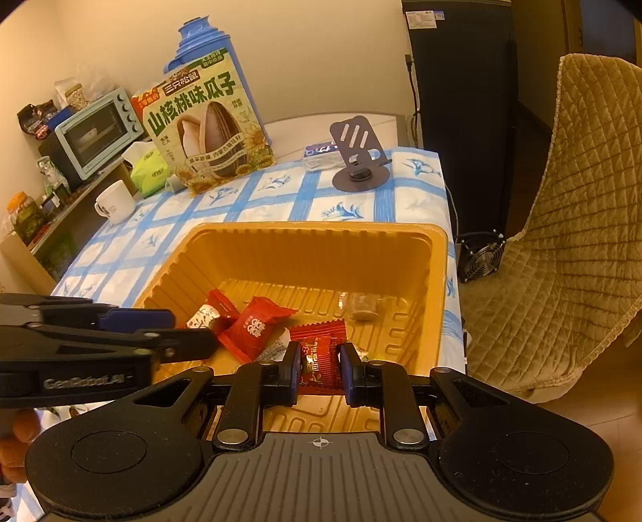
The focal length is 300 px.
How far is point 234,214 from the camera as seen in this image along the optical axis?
0.46 metres

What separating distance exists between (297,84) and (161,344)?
116.4 centimetres

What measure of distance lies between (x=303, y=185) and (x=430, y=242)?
0.29m

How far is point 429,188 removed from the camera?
0.40 meters

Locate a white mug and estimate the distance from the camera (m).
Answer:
(116, 200), 0.574 m

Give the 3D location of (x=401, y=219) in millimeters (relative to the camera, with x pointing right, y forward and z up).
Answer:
(98, 349, 71)

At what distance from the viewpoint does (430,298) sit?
188 mm

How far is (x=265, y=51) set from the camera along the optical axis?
899mm

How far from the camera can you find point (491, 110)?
628 mm

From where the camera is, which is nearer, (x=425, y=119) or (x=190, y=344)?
(x=190, y=344)

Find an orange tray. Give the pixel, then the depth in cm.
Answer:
(321, 241), 27.1 cm

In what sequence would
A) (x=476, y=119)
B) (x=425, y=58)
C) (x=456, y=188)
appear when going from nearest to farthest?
(x=425, y=58)
(x=476, y=119)
(x=456, y=188)

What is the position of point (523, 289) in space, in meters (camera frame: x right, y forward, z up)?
(0.477, 0.589, -0.027)

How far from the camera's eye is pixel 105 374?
0.09 m

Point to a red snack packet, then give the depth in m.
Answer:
(319,357), 0.136 m

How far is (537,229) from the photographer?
0.60m

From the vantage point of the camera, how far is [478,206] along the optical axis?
2.811 ft

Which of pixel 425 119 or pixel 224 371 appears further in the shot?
pixel 425 119

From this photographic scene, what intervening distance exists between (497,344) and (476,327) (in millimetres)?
62

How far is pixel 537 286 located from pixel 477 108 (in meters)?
0.49
